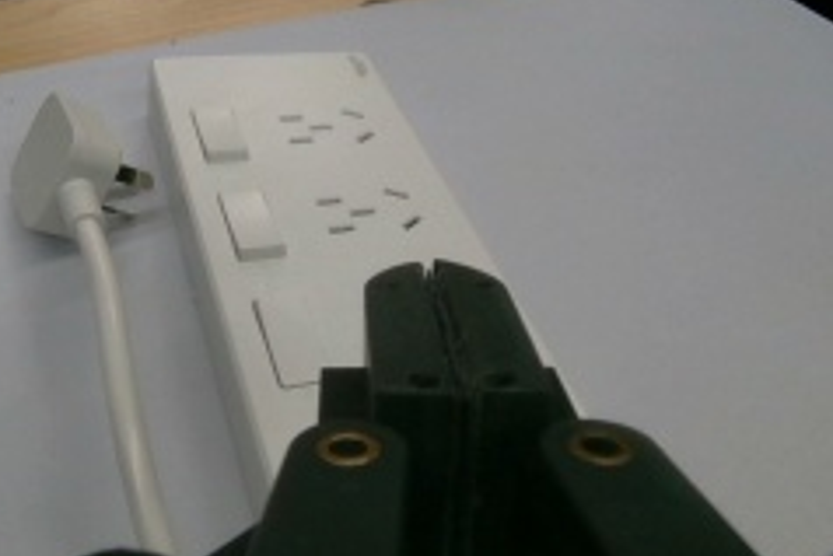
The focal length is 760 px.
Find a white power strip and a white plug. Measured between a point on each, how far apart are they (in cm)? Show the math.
White power strip: at (316, 204), depth ≈ 23.5 cm
White plug: at (68, 152), depth ≈ 21.7 cm
Gap in the image plane ≈ 7.2 cm
Depth gap = 23.5 − 21.7 = 1.8 cm
Total distance = √(gap in the image plane² + depth gap²) = √(7.2² + 1.8²) = 7.4 cm
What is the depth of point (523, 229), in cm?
28.4
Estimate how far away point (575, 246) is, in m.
0.283
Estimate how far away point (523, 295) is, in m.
0.259
